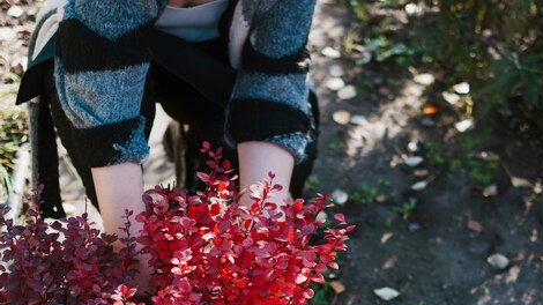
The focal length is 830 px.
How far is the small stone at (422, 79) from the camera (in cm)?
364.1
